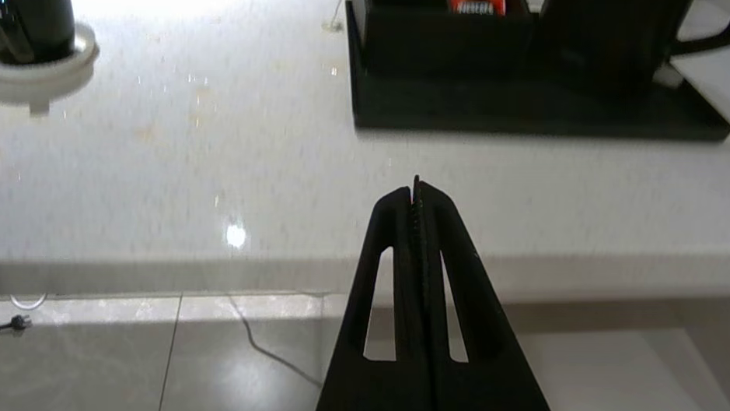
[request] Find the distance between the spot at (302,133) and the camera.
(A) 427 millimetres (B) 298 millimetres
[reply] (A)
[request] What's the additional depth of the spot at (318,5) compared with the spot at (27,186)?
(A) 98 millimetres (B) 239 millimetres (C) 153 millimetres (D) 62 millimetres
[reply] (B)
[request] Answer this for the image: the spot at (229,196) closer to the camera than the spot at (674,12)?
(A) No (B) Yes
[reply] (B)
[request] How far is the spot at (465,71) from where the picture was taken?
(A) 69 millimetres (B) 134 millimetres (C) 261 millimetres (D) 507 millimetres
[reply] (D)
[request] How far do you reckon the spot at (229,196) is from the spot at (302,133)?
(A) 141 millimetres (B) 93 millimetres (C) 214 millimetres
[reply] (B)
[request] Depth of the spot at (589,104) from the viewer?
(A) 756 millimetres (B) 491 millimetres (C) 319 millimetres
[reply] (B)
[request] Measure the spot at (27,186) to the spot at (589,104), straight line.
(A) 489 millimetres (B) 233 millimetres
[reply] (A)
